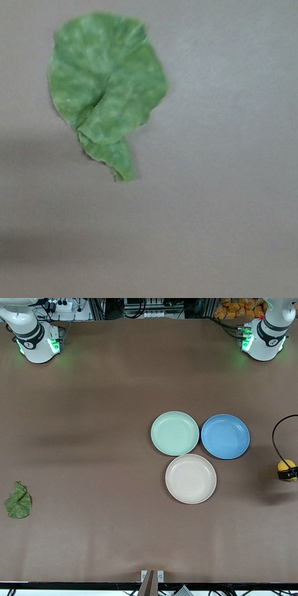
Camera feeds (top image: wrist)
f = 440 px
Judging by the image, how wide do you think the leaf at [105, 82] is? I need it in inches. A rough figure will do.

Just about 4 in.

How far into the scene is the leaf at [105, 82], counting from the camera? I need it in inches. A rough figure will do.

The camera is 15 in from the leaf at [105, 82].

